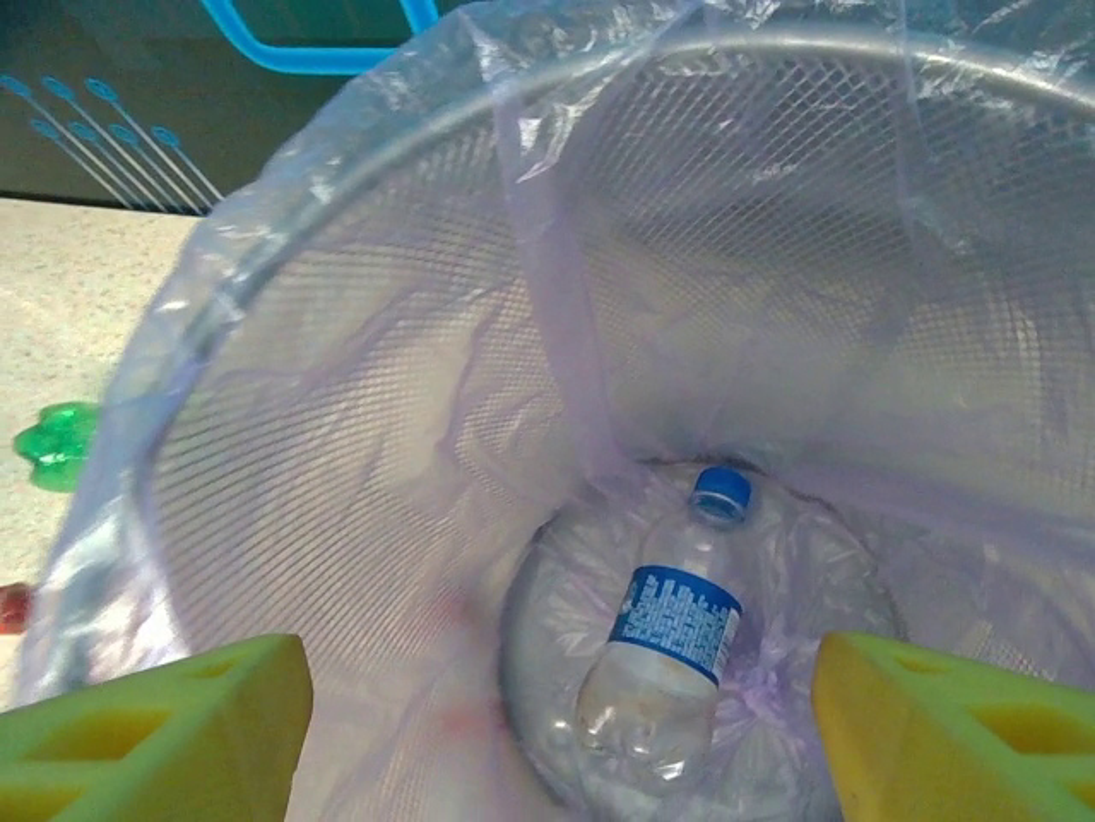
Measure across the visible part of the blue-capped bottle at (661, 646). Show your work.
Physical span ≈ 17.0 cm
Endpoints: (629, 782), (705, 469)
Apparent span = √((705 - 629)² + (782 - 469)²) = 322 px
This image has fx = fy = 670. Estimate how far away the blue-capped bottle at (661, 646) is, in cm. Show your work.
Depth = focal length · physical span / apparent span = 670 · 17.0 / 322 = 35.4 cm
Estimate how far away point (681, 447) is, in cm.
36.5
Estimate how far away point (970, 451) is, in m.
0.220
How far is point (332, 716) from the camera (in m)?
0.209
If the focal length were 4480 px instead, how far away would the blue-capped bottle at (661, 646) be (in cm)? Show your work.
Depth = focal length · physical span / apparent span = 4480 · 17.0 / 322 = 236.5 cm
